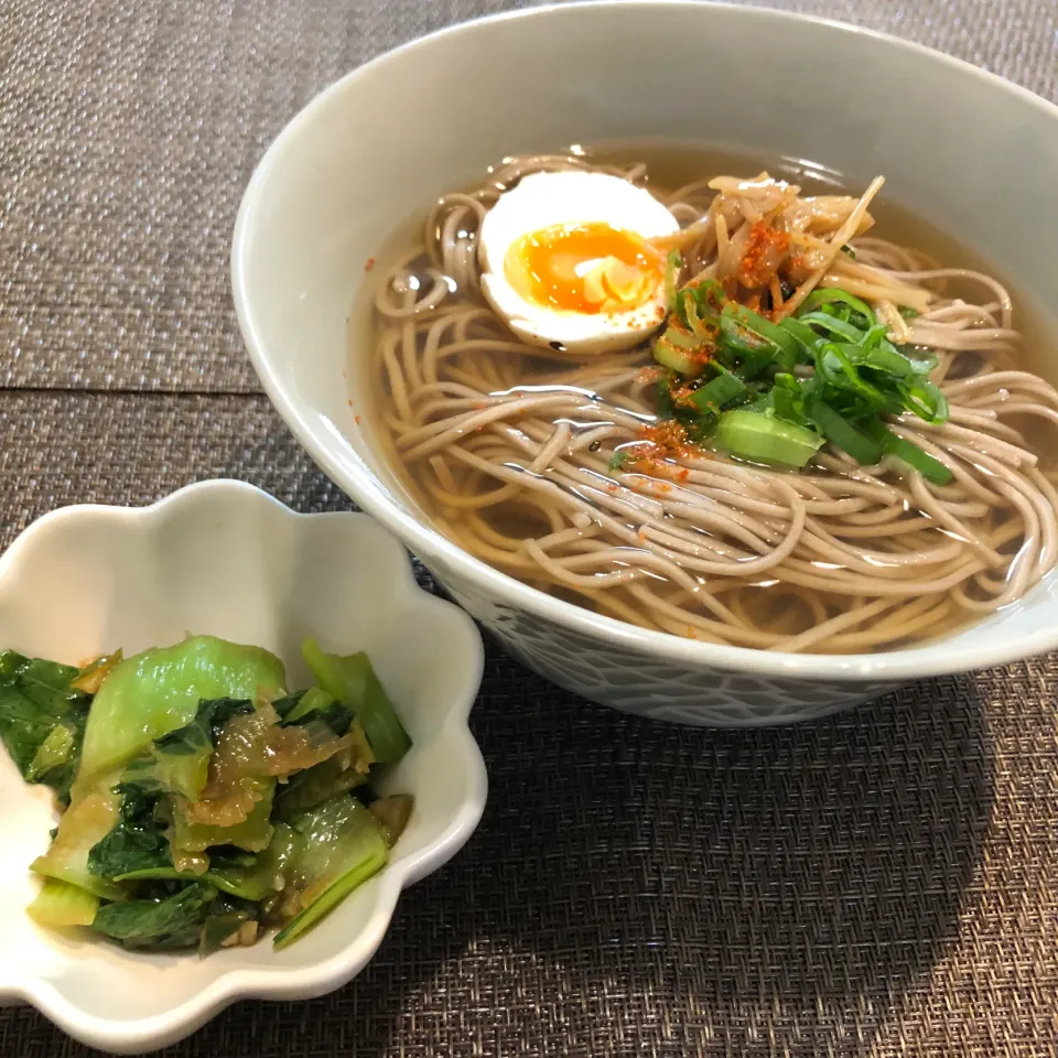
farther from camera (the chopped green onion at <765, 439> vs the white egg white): The white egg white.
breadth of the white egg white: 44 millimeters.
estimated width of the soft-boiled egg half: 43 millimeters.
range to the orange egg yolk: 301 millimeters.
